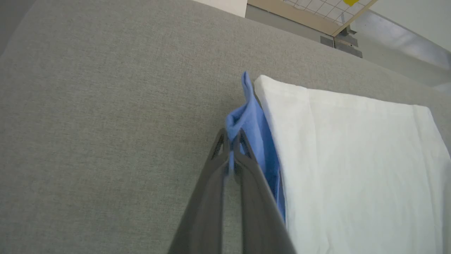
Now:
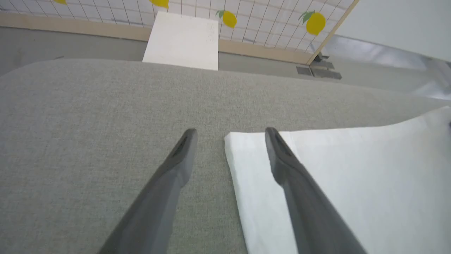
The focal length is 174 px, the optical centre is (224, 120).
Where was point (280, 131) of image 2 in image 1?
[300, 86]
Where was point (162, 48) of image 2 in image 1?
out of view
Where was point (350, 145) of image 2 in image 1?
[355, 110]
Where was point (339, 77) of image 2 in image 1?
[360, 56]
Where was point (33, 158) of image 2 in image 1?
[94, 66]
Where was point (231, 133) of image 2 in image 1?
[262, 76]
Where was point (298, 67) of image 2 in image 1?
[322, 37]
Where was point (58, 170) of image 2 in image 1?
[117, 79]
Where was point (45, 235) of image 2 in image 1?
[109, 126]
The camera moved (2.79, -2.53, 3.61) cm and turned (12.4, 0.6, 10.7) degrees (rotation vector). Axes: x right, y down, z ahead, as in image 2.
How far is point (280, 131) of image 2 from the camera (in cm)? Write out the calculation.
Match in image 1: (300, 86)
Lens distortion: small
Without the rotation = (300, 86) rotated by (-12.4, -0.6, -10.7) degrees = (292, 111)
Parallax in y = 111 - 131 = -20 px
Pixels from centre = 111 - 120 = -9 px
Depth = (focal length * move down - pixels from centre * move ahead) / parallax = (174 * (-2.53) - (-9) * 3.61) / (-20) = (-440.22 - (-32.49)) / (-20) = -407.73 / (-20) = 20.4 cm
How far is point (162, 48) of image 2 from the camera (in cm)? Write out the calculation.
Match in image 1: out of view, so can't triangulate
Depth by eye: about 52.1 cm
